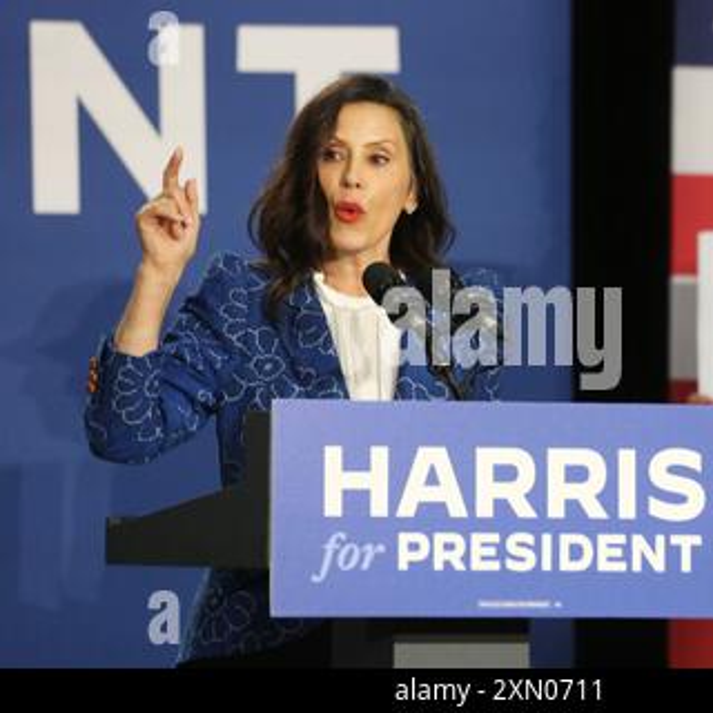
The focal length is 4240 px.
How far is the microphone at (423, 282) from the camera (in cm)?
738.7
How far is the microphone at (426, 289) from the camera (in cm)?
758.6
